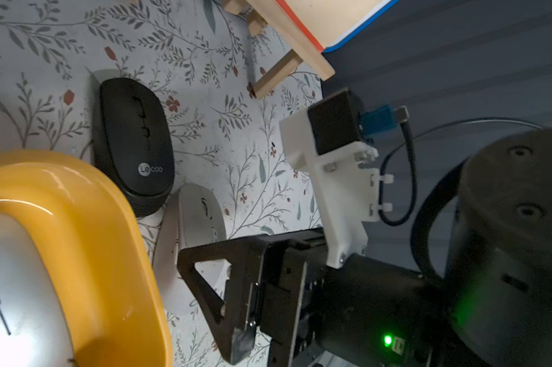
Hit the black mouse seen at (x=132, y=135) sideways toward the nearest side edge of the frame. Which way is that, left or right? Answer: left
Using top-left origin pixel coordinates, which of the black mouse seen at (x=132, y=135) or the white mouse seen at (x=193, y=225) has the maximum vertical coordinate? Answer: the white mouse
